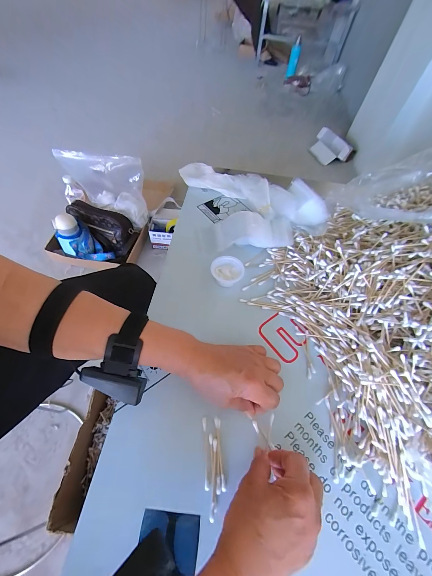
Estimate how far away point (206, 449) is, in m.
0.287
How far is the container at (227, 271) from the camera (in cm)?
41.6
